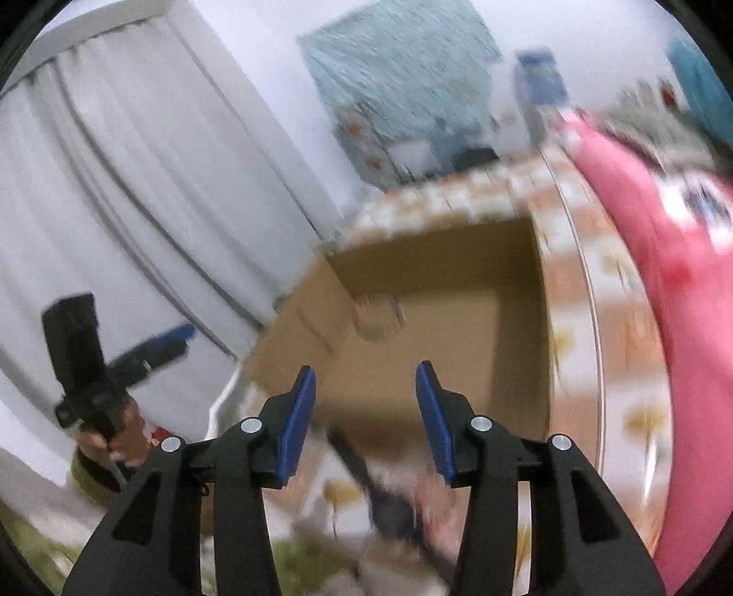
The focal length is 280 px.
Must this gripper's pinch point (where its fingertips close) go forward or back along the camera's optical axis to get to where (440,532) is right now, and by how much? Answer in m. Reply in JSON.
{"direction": "forward", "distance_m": 0.057}

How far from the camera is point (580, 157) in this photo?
38.9 centimetres

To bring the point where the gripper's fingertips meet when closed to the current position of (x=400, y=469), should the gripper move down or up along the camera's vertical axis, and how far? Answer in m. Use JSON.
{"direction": "down", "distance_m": 0.134}

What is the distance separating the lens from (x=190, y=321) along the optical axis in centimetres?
128.6

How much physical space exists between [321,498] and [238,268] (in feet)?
4.758

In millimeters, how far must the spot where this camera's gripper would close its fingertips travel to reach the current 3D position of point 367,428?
210

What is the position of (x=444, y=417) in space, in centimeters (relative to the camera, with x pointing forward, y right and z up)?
(8.5, 2.7, -3.8)

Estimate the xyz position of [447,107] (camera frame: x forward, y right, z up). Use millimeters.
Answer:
(1532, 579, 1340)

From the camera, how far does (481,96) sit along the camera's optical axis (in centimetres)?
137.5

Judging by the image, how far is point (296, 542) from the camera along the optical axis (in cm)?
23.6

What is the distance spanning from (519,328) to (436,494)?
0.202 meters

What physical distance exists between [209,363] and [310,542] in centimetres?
136.1

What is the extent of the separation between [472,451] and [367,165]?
2.135m

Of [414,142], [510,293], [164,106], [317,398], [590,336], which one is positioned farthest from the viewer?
[414,142]

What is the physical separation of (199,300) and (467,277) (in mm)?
1391

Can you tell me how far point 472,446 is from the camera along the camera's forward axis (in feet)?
0.239

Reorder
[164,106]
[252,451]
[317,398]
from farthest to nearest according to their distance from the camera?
[164,106] > [317,398] > [252,451]

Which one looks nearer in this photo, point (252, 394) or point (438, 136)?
point (252, 394)

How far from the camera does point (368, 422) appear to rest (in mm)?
313

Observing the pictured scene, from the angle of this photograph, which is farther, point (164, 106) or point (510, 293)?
point (164, 106)

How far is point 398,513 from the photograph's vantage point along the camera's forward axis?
0.207 metres

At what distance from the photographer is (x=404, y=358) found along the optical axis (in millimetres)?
353

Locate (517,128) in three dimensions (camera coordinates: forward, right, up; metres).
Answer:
(1.450, 1.064, 1.208)

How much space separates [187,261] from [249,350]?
62.9 centimetres

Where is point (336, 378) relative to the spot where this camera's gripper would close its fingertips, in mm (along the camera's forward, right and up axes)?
(259, -38, -70)

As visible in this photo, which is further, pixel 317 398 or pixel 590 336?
pixel 317 398

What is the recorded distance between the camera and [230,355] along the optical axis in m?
1.454
